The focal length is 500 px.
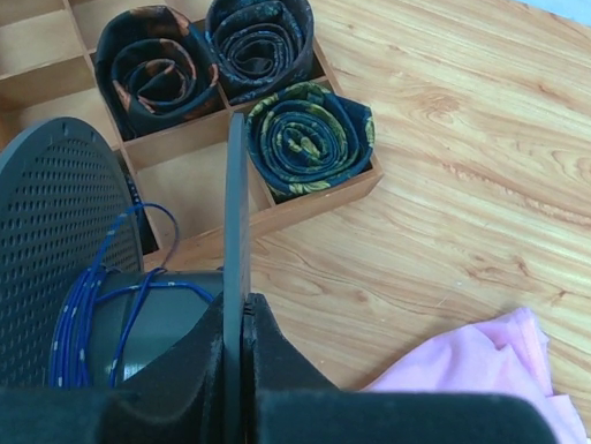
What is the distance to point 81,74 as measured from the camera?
15.31 inches

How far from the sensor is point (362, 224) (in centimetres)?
41.3

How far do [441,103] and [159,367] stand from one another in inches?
16.73

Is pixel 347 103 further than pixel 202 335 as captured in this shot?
Yes

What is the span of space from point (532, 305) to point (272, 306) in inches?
8.43

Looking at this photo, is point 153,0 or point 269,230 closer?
point 269,230

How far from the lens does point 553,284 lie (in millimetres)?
423

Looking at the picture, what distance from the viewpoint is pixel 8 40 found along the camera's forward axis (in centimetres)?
41.2

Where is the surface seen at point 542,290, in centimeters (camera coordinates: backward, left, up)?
(-41.9, -20.3, -5.6)

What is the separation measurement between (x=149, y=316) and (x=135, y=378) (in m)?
0.086

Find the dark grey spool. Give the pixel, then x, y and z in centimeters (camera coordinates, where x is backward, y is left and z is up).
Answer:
[9,255], at (-12.6, 7.6, -0.9)

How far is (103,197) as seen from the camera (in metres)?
0.191

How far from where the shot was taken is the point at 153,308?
165 millimetres

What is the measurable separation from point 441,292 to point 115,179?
28.9 centimetres

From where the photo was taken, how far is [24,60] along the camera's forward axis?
1.340 ft

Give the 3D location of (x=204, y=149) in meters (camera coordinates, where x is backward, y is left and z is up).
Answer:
(-0.409, 0.076, 0.060)

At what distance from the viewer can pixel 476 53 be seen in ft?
1.579

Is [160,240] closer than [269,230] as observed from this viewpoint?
Yes
